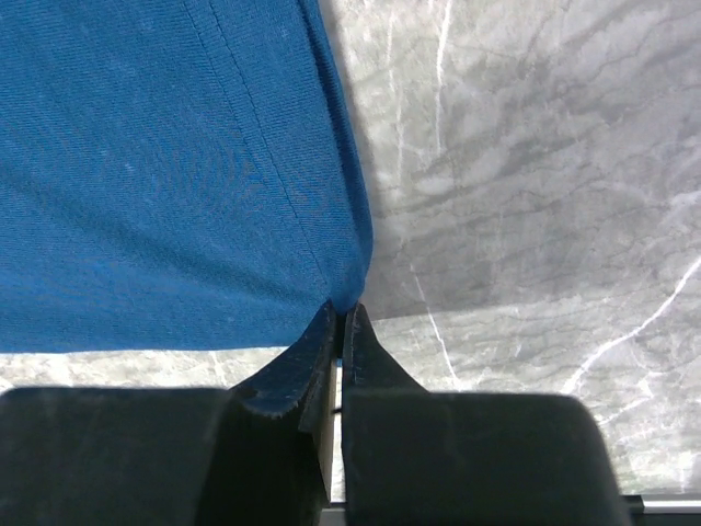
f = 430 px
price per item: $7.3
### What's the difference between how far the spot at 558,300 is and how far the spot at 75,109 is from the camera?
Looks like 25 millimeters.

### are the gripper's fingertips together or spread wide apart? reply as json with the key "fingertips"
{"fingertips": "together"}

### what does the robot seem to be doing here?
gripping a corner of some fabric

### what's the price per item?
the price is $7.3 per item.

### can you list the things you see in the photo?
blue cloth, dark gripper fingers, grey marbled surface

